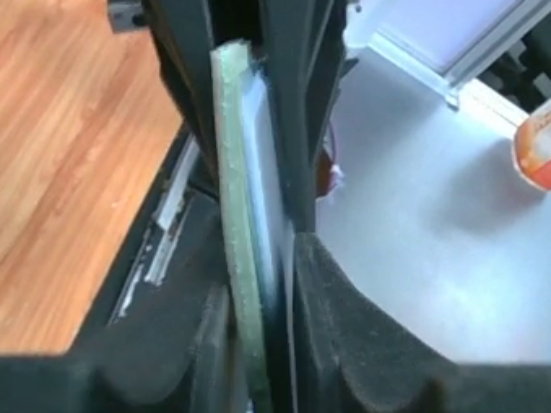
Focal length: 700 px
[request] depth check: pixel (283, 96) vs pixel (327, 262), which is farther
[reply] pixel (283, 96)
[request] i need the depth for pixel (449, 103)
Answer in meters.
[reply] 0.919
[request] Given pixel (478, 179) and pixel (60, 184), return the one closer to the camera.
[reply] pixel (60, 184)
